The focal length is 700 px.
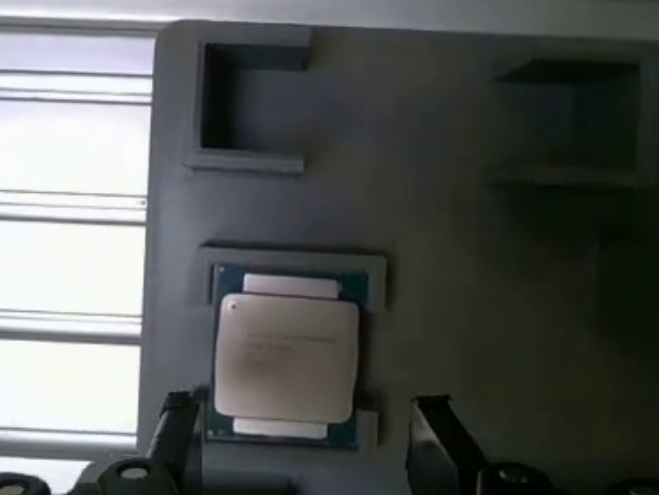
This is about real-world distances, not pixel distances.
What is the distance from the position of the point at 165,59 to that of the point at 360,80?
0.205 ft

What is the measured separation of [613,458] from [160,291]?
157 mm

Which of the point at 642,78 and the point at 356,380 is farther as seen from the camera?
the point at 356,380

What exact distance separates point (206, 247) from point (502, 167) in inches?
3.79

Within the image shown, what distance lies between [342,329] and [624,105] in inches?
3.98

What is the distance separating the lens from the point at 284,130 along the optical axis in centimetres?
22.1

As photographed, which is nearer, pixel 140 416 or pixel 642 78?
pixel 642 78

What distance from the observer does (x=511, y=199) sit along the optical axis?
0.230m

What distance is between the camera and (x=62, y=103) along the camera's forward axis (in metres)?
0.219

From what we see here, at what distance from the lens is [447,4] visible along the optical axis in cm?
22.8

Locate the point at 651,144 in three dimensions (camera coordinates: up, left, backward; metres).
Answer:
(0.027, -0.085, -0.193)

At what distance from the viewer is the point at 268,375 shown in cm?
21.2

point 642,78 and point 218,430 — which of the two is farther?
point 218,430

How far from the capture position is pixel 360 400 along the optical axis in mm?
228

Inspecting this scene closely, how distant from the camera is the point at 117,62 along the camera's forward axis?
0.220 m

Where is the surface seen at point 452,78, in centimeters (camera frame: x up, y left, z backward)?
(5.4, -3.9, -22.5)

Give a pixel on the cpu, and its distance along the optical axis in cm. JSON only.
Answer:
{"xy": [286, 361], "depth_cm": 21.2}

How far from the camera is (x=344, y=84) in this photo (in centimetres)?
22.2
